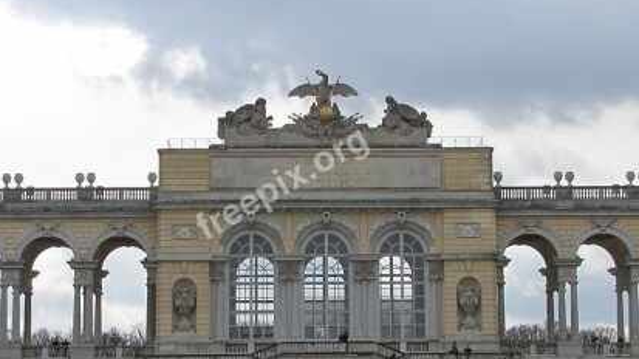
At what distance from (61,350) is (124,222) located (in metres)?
6.35

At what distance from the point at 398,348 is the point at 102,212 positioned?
15.3m

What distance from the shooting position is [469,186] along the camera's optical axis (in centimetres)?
6628

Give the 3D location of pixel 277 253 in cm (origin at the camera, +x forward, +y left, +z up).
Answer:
(6593, 179, -315)

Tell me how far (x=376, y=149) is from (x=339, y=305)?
693cm

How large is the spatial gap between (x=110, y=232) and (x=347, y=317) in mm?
11282

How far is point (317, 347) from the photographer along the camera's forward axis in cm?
5942

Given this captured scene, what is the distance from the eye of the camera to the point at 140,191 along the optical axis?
225 feet

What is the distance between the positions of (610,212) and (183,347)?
19641mm

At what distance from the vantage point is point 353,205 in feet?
216

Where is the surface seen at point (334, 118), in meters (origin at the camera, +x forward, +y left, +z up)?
(67.09, -0.67, 2.66)

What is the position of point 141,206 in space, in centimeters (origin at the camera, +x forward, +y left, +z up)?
(6807, 787, -120)

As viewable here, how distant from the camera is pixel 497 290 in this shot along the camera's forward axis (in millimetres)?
66300

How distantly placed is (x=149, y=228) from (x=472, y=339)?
15134mm

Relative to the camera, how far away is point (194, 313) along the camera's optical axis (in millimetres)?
65333

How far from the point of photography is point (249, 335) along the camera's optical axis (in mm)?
65732

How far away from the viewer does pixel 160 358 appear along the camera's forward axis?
5944 cm

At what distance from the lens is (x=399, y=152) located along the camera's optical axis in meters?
66.4
